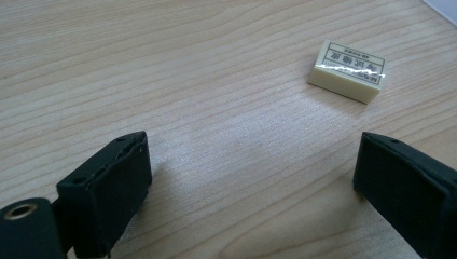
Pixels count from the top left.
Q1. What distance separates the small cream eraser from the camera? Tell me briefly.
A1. About 11.2 centimeters.

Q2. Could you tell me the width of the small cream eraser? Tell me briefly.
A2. roughly 3.2 centimeters

